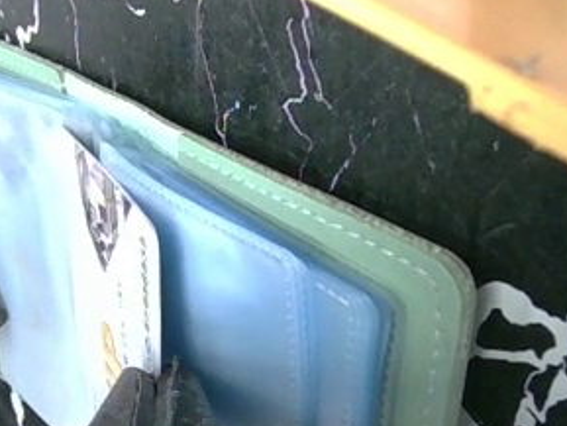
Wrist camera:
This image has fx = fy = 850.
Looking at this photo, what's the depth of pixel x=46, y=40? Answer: 176 mm
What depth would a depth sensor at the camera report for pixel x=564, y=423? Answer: 104 mm
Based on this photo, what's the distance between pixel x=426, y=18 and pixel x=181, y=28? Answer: 96 mm
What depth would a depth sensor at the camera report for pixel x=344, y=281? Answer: 116 mm
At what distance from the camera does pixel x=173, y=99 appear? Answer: 147 mm
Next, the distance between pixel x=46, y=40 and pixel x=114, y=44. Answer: 28 mm
